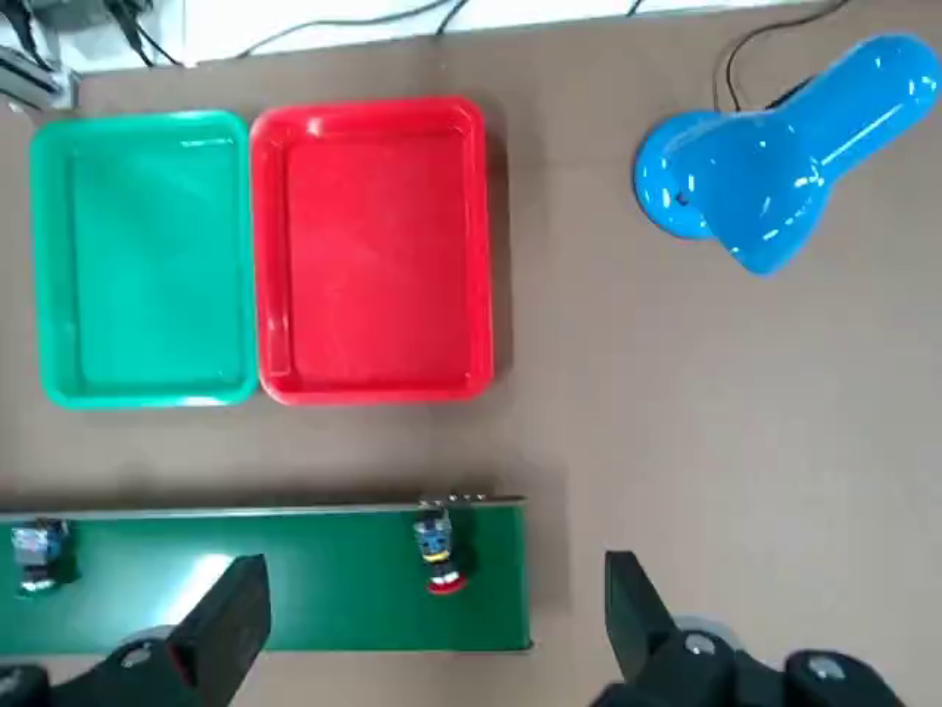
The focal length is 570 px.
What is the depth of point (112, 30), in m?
0.68
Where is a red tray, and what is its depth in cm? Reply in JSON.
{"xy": [371, 190], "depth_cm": 65.5}
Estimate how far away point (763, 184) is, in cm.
33.7
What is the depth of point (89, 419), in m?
0.69
